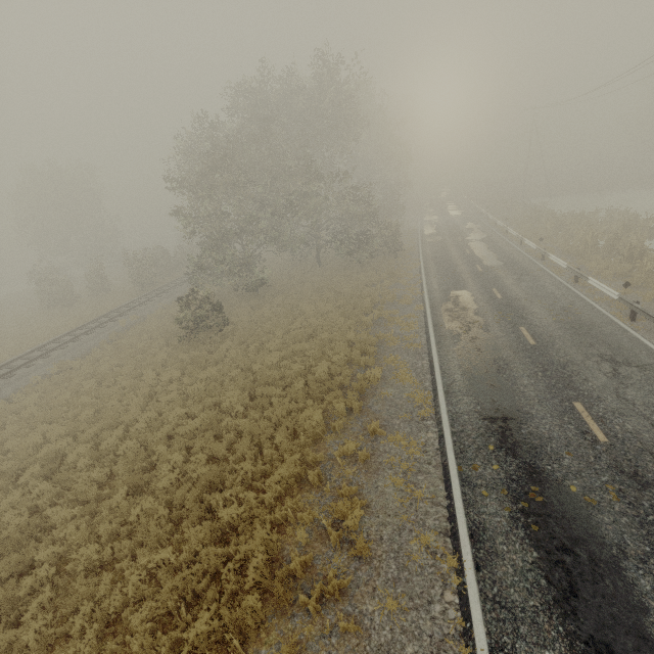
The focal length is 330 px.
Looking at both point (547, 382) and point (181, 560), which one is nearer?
point (181, 560)

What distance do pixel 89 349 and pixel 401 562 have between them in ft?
69.3

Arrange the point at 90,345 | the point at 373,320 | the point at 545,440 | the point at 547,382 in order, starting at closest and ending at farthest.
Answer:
the point at 545,440, the point at 547,382, the point at 373,320, the point at 90,345

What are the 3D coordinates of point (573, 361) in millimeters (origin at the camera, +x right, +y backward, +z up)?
(8443, -11188, -1171)

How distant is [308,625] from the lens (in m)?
5.88

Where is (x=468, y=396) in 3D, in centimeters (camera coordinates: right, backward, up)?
(453, -1048, -224)

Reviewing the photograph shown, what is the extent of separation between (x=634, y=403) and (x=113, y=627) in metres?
13.5

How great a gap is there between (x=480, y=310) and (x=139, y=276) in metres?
30.0

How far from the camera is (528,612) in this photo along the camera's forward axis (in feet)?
17.7

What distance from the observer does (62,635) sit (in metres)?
6.51

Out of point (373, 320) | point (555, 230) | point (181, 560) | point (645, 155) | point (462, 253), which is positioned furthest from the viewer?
point (645, 155)

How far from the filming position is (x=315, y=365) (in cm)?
1427

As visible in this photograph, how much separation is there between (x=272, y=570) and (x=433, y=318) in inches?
501

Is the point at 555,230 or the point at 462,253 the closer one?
the point at 462,253

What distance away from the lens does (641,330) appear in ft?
41.6

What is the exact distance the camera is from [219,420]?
11.3 meters

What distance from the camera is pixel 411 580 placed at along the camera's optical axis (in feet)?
20.5

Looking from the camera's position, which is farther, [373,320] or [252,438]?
[373,320]

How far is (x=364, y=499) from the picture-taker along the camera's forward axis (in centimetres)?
800
